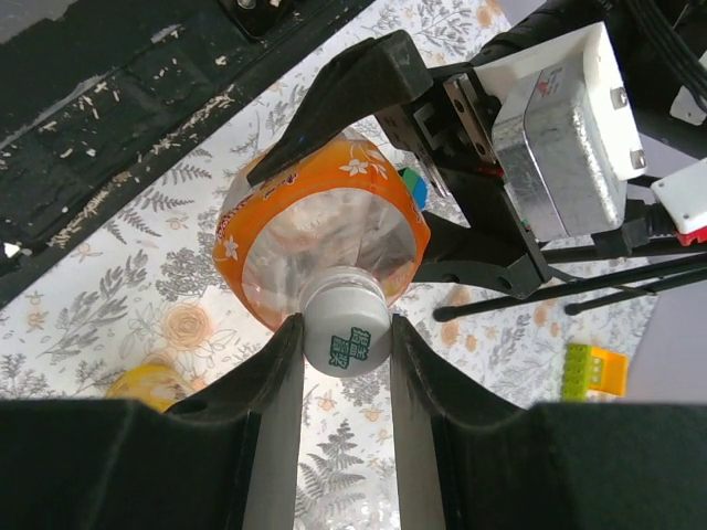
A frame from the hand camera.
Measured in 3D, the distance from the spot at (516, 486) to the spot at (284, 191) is 15.8 centimeters.
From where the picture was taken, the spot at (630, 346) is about 74.8 centimeters away.
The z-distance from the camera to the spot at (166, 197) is 38.2 centimeters.
